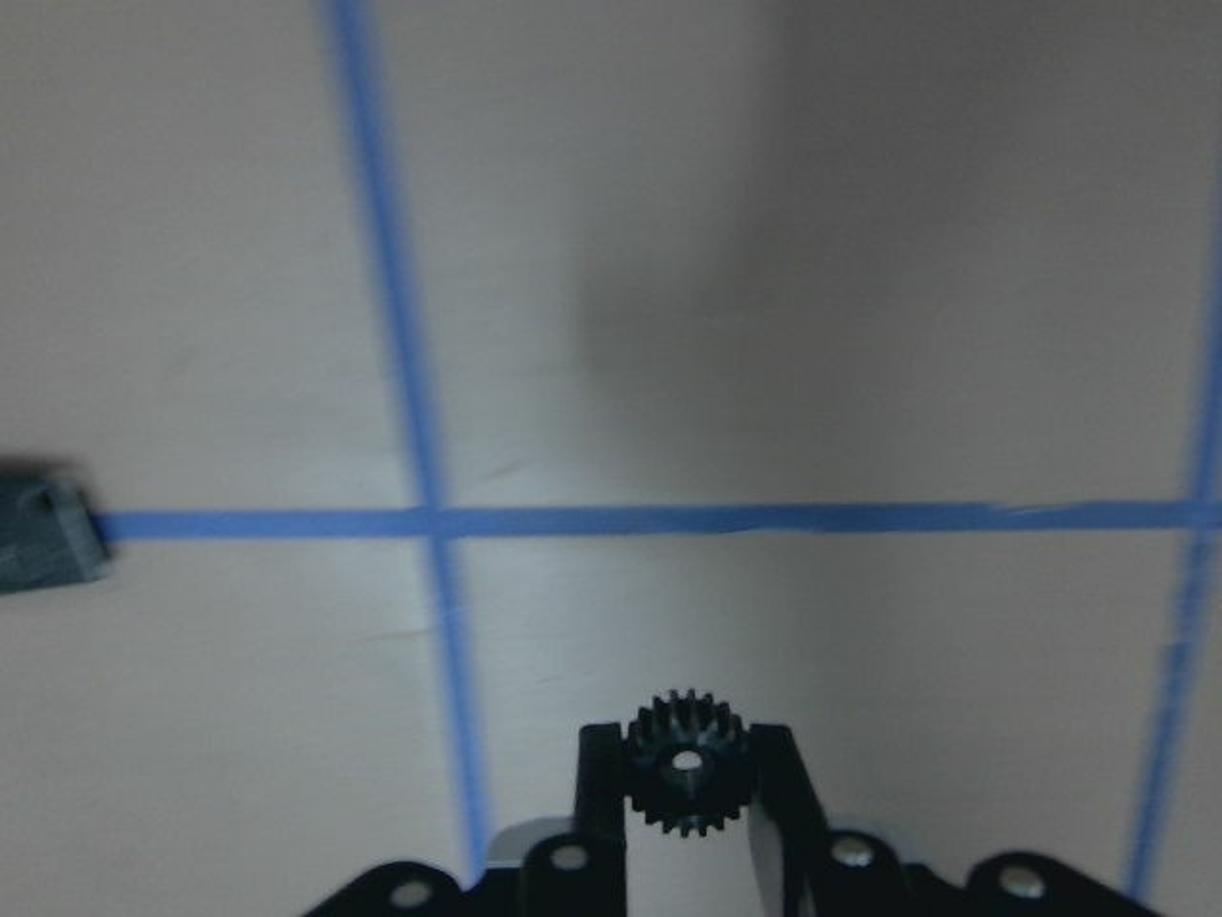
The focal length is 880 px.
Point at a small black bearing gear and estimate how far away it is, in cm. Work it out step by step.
Pixel: (684, 746)
Edge pixels: (682, 697), (696, 830)
Apparent size = √((696 - 682)² + (830 - 697)²) = 134 px
Actual size ≈ 2.2 cm
Distance = focal length × actual size / apparent size = 880 × 2.2 / 134 = 14.4 cm
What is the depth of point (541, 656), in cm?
28.9
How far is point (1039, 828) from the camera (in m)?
0.31
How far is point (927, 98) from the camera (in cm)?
22.7
